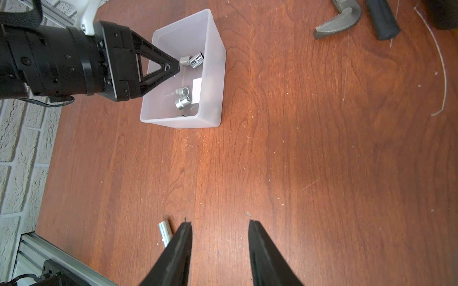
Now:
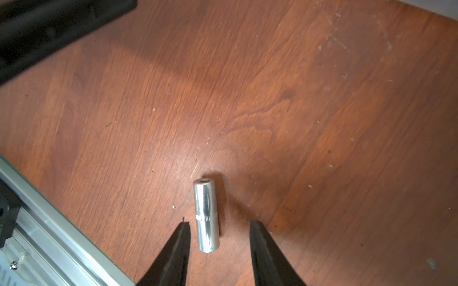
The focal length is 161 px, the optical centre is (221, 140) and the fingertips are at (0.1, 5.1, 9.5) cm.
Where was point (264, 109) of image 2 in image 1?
[177, 179]
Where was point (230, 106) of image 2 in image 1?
[166, 184]
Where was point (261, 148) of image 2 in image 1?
[180, 196]
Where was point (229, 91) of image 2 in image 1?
[164, 178]
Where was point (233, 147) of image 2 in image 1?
[172, 201]
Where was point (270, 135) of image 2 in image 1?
[181, 189]
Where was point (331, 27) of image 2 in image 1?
[186, 141]
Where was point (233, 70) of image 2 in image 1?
[164, 170]
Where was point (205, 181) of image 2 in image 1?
[163, 220]
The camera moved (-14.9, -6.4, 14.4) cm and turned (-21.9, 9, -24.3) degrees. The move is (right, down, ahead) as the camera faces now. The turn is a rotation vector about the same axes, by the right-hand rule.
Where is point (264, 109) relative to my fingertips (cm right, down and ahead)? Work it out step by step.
In image 1: (177, 179)
Lens distortion: small
With the camera's turn undone = (177, 179) rotated by (21.9, -9, 24.3) degrees = (149, 90)
Shift in x = 149 - 264 = -115 px
Pixels from centre = 149 - 221 = -72 px
Depth = (focal length * move right - pixels from centre * move ahead) / shift = (161 * (-14.9) - (-72) * 14.4) / (-115) = (-2398.9 - (-1036.8)) / (-115) = -1362.1 / (-115) = 11.8 cm
Right of the camera ~ 3.1 cm
Down from the camera ~ -2.1 cm
Offset = (right, down, depth) - fingertips = (3.1, -2.1, 11.8) - (0.1, 5.1, 9.5) = (3.0, -7.2, 2.3) cm
Between the fingers? no
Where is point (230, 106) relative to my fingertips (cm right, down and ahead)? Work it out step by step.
In image 1: (166, 184)
Lens distortion: small
With the camera's turn undone = (166, 184) rotated by (21.9, -9, 24.3) degrees = (135, 90)
Shift in x = 135 - 230 = -95 px
Pixels from centre = 135 - 221 = -86 px
Depth = (focal length * move right - pixels from centre * move ahead) / shift = (161 * (-14.9) - (-86) * 14.4) / (-95) = (-2398.9 - (-1238.4)) / (-95) = -1160.5 / (-95) = 12.2 cm
Right of the camera ~ 0.6 cm
Down from the camera ~ -2.4 cm
Offset = (right, down, depth) - fingertips = (0.6, -2.4, 12.2) - (0.1, 5.1, 9.5) = (0.5, -7.5, 2.7) cm
Between the fingers? no
